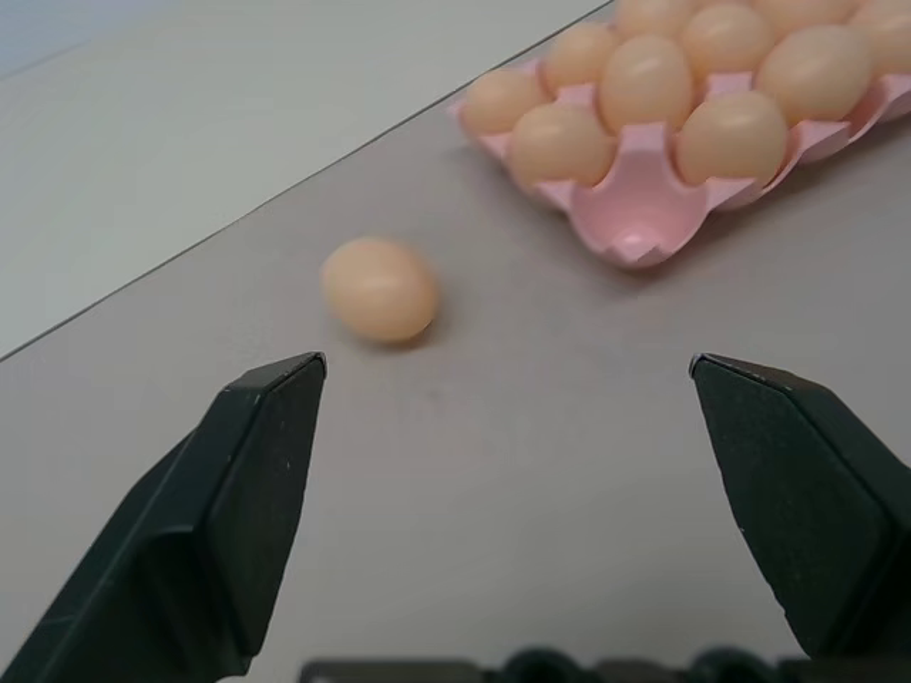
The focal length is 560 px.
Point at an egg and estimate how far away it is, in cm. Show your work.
Pixel: (817, 71)
Edges: (787, 38), (852, 108)
Size in pixels = √((852 − 787)² + (108 − 38)²) = 96 px
Real size ≈ 3.7 cm
Depth = focal length × real size / size in pixels = 560 × 3.7 / 96 = 21.6 cm
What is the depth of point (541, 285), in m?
0.23
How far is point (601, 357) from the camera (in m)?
0.20
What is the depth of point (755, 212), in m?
0.23
